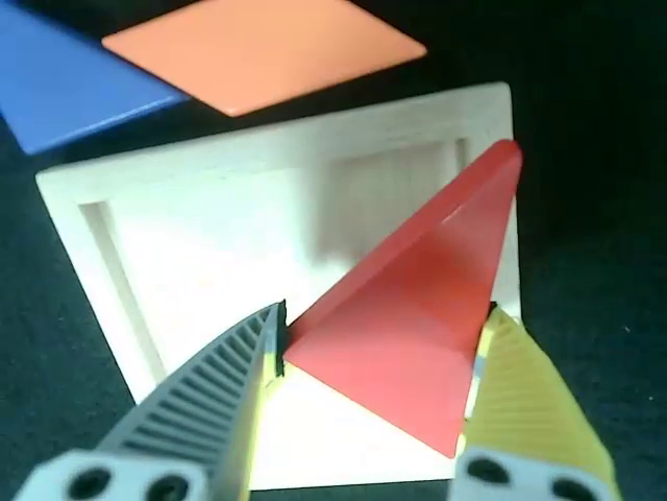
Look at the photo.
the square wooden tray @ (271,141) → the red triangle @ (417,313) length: 5.6 centimetres.
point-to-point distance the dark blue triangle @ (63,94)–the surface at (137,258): 4.8 centimetres.
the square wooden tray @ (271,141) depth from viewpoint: 12.1 centimetres.
